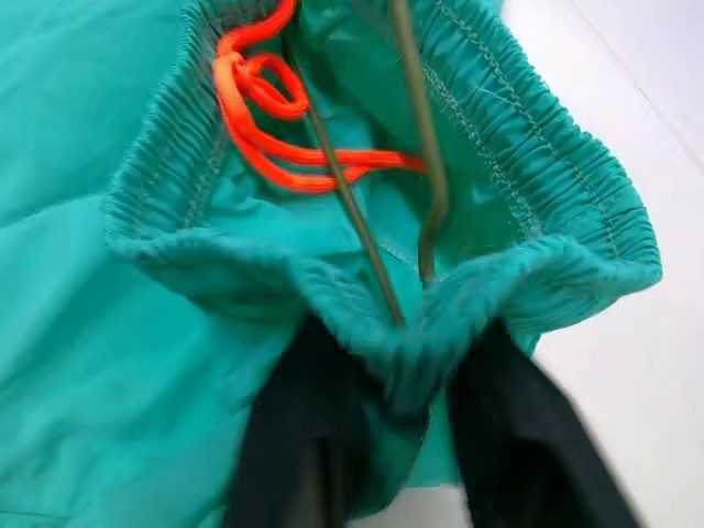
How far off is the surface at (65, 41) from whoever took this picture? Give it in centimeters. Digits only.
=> 14.6
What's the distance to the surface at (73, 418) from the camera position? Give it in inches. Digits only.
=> 4.5
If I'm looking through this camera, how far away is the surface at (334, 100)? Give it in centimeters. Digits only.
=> 13.4
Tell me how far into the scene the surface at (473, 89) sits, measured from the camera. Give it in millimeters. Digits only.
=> 102
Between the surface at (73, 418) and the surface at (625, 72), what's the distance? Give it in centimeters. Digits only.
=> 35.6
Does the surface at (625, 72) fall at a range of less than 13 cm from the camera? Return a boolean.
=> false
